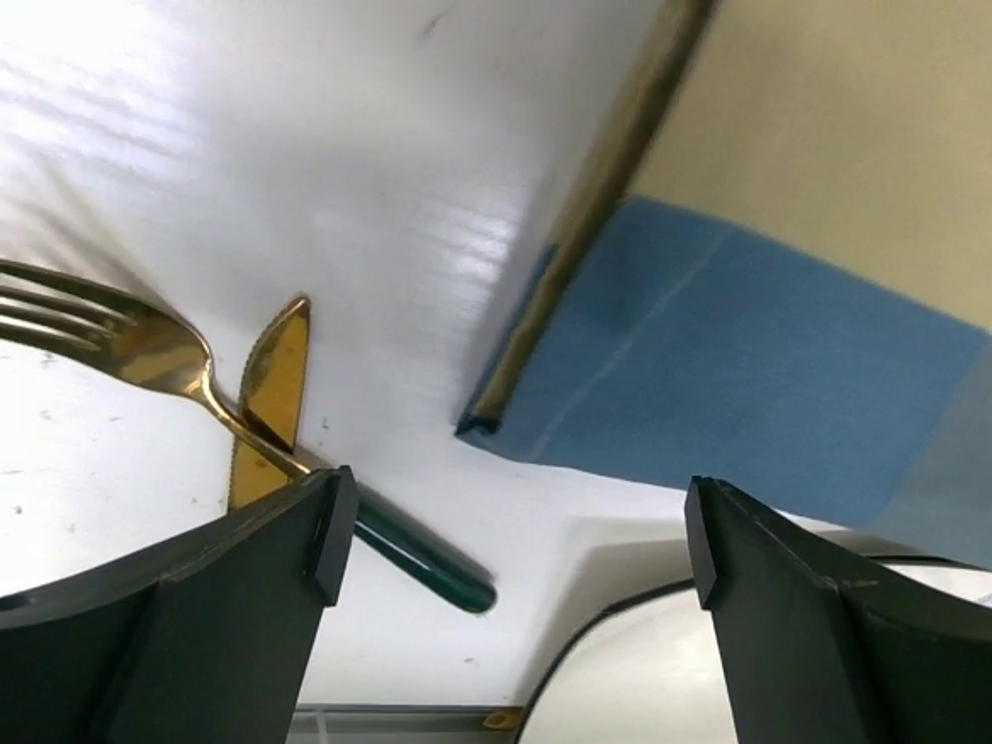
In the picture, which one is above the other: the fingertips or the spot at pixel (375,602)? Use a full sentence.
In the picture, the fingertips are above the spot at pixel (375,602).
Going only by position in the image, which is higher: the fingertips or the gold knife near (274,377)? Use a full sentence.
The gold knife near (274,377) is higher in the image.
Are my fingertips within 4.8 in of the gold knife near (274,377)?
yes
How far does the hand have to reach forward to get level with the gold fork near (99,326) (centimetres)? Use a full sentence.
The approach depth from the fingertips to the gold fork near (99,326) is about 2.3 cm.
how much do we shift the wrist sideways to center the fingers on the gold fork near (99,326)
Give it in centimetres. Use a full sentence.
The sideways correction needed to align the end effector with the gold fork near (99,326) is 9.1 cm to the left.
